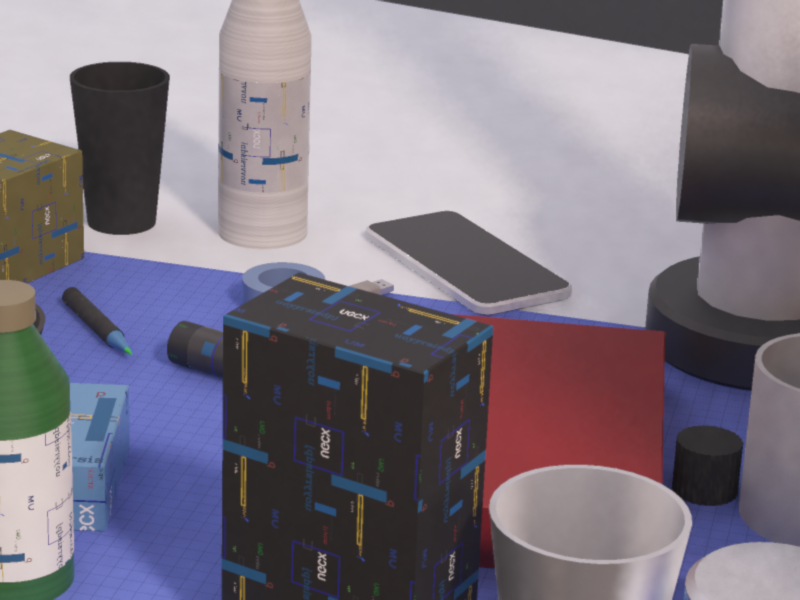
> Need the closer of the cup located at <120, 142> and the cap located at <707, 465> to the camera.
cap
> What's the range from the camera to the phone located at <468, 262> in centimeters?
142.7
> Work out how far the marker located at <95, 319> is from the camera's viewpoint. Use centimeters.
131.8
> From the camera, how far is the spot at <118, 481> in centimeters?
114.9
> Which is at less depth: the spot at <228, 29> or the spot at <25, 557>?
spot at <25, 557>
